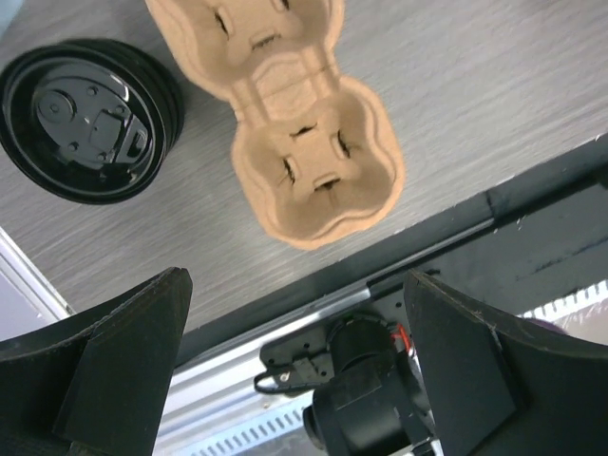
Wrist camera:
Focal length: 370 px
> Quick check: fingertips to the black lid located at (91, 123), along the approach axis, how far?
Still 111 mm.
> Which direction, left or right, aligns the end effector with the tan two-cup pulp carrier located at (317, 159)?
Right, as far as I can tell.
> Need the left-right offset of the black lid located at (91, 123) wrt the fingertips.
Approximately 124 mm to the left.
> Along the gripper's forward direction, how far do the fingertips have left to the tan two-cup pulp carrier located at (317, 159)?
The tan two-cup pulp carrier located at (317, 159): 140 mm.
